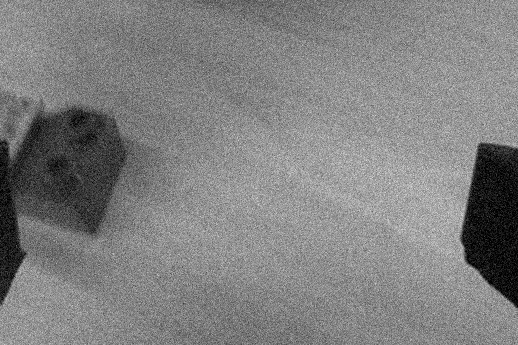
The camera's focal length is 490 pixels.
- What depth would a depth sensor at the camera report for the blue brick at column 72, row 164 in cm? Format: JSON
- {"estimate_cm": 14.3}
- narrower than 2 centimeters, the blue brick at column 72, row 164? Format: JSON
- {"estimate": false}
